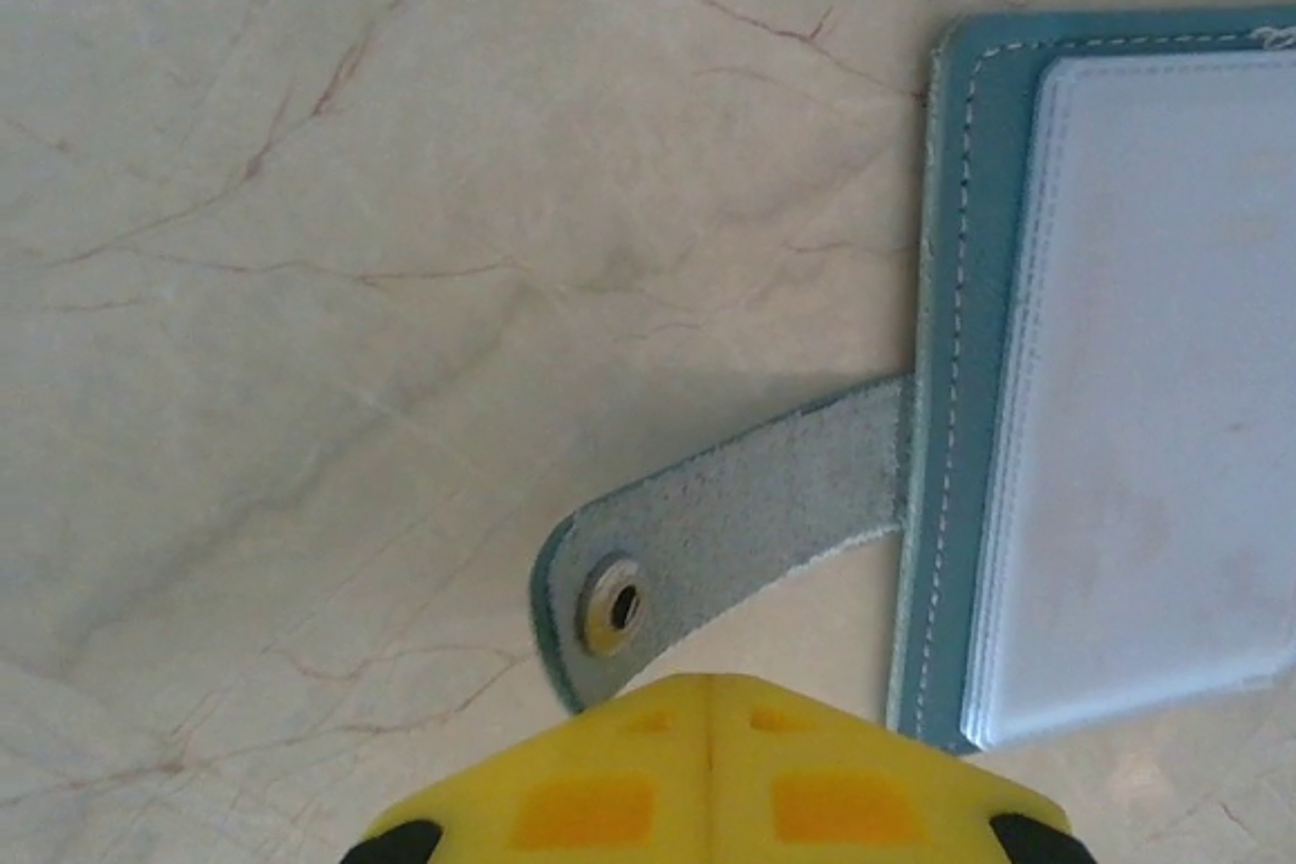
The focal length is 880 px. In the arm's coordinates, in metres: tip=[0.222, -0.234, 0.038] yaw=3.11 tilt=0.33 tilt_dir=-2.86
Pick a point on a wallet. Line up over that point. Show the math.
Wallet: pixel (1147, 459)
Spot straight below the gripper: (656, 608)
Error right in the picture ≈ 0.064 m
Error up in the picture ≈ 0.016 m
Picture right, in the arm's axes = (cos(yaw), sin(yaw)) = (cos(3.11), sin(3.11)) = (-1.000, 0.032)
Picture up, in the arm's axes = (-sin(yaw), cos(yaw)) = (-0.032, -1.000)
Move = error right * picture right + error up * picture up = 0.064 * (-1.000, 0.032) + 0.016 * (-0.032, -1.000) = (-0.065, -0.014) m
New position = tip + move = (0.222, -0.234) + (-0.065, -0.014) = (0.157, -0.248) m
Length of the move = sqrt((-0.065)^2 + (-0.014)^2) = 0.066 m
Lined up before the move (within 0.02 m)? 0.066 >= 0.02, so no
